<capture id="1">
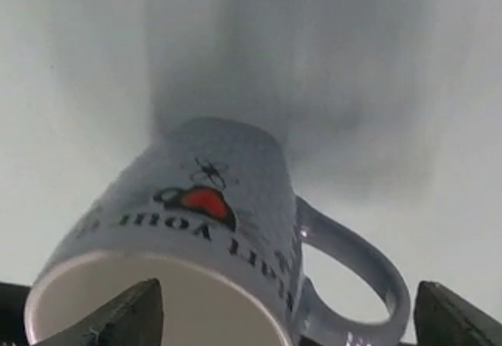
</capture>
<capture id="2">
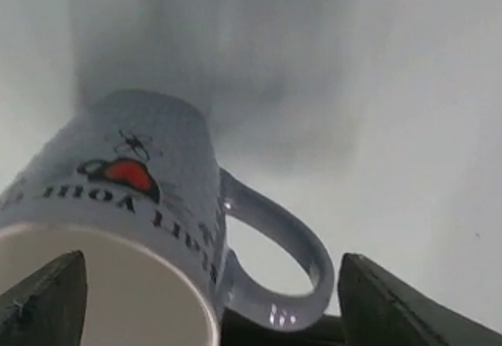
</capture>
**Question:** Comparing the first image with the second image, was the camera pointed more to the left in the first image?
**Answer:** yes

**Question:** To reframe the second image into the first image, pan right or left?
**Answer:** left

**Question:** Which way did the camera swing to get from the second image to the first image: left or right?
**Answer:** left

